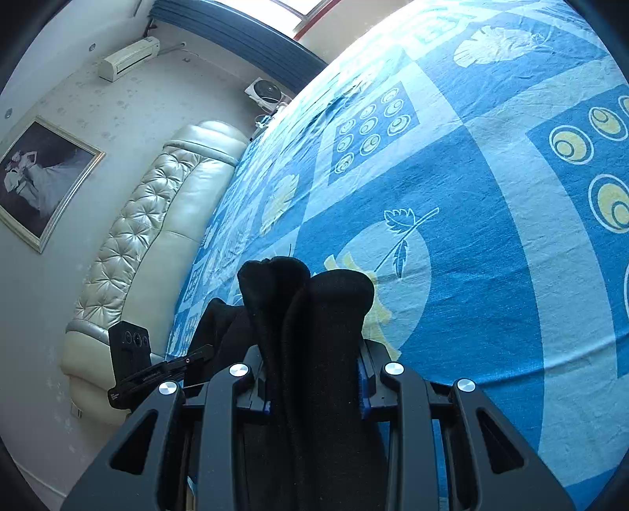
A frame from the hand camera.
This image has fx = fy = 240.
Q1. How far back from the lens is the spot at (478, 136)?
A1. Its depth is about 13.0 centimetres.

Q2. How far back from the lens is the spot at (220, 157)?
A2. Its depth is about 132.6 centimetres.

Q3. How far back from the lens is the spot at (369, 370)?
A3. Its depth is about 8.4 centimetres.

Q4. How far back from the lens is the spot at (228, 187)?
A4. Its depth is about 125.5 centimetres.

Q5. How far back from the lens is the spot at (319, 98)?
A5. Its depth is about 60.7 centimetres.

